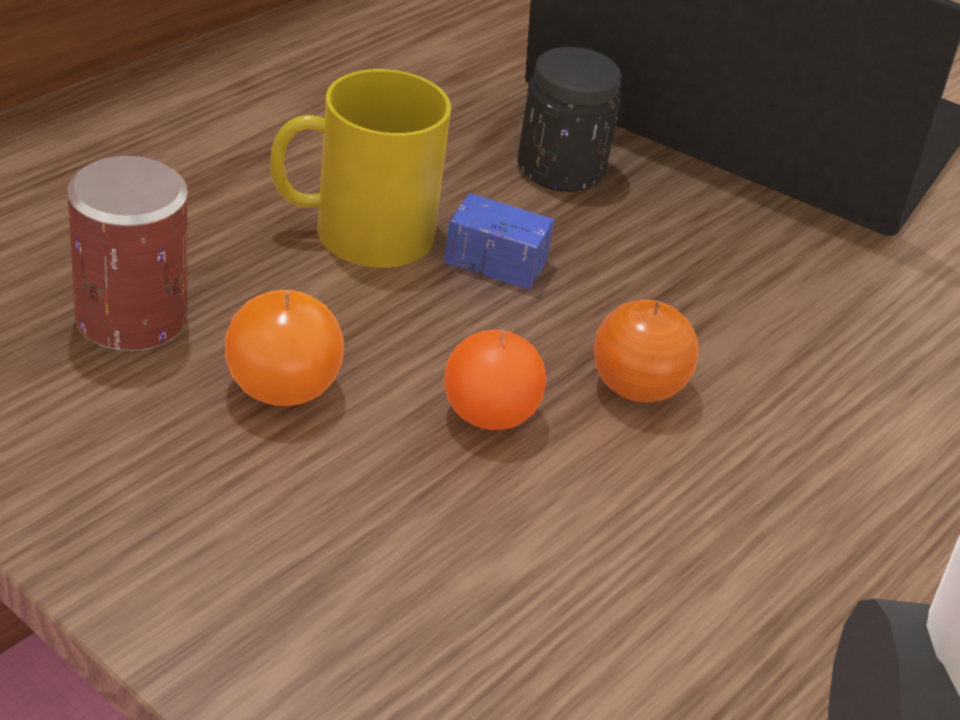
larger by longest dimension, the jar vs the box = jar
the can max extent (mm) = 126
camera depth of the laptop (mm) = 1204
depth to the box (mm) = 1117
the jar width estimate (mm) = 69
